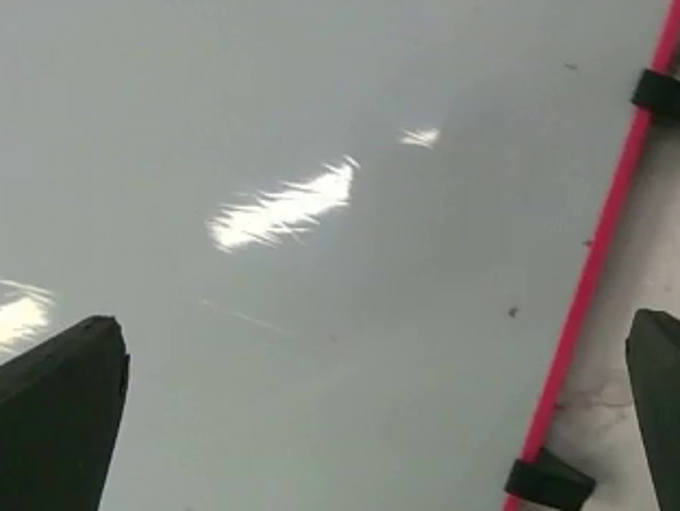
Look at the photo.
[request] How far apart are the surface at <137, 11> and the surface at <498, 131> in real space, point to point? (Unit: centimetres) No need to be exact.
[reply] Just about 14 centimetres.
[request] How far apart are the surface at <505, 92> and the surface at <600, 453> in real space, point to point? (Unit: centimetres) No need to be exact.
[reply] Just about 15 centimetres.
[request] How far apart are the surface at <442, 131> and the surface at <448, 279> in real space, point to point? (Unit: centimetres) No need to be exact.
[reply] Just about 6 centimetres.
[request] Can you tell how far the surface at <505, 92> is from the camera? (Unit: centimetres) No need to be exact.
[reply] That's 31 centimetres.
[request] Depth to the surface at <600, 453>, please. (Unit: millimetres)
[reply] Around 335 millimetres.
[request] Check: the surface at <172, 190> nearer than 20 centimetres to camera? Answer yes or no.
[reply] no
